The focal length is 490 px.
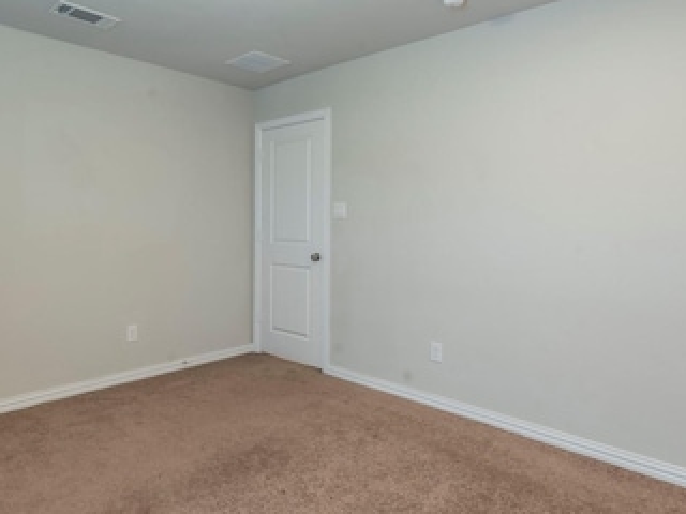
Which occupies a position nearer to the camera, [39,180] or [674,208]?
[674,208]

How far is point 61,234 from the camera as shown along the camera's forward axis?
321 cm

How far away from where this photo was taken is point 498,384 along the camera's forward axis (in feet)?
10.1

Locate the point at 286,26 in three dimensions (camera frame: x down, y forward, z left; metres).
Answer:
(-1.44, 2.99, 0.37)

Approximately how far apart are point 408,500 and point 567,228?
5.33 feet

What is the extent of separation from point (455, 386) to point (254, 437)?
131 centimetres

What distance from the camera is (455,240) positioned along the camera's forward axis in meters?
3.23

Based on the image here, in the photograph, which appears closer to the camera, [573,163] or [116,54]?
[573,163]

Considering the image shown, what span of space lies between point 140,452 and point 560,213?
259 cm

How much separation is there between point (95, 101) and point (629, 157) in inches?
130

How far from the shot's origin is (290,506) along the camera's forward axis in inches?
84.3

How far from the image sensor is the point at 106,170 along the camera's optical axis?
341 cm

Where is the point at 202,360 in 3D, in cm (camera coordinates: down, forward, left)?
(86, 412, 121)

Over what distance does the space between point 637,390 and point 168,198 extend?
3.29 m

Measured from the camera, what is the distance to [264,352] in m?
4.49

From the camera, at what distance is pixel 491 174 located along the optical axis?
10.0 feet

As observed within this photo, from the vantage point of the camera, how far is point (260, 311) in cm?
450

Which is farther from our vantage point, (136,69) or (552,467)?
(136,69)

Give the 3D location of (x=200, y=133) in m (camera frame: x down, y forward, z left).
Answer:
(-1.04, 4.01, 1.22)

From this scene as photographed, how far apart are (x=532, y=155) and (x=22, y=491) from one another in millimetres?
3071

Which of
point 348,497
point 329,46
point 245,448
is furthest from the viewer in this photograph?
point 329,46

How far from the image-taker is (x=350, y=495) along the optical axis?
225 cm

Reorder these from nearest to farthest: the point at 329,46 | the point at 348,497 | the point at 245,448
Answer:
the point at 348,497 < the point at 245,448 < the point at 329,46
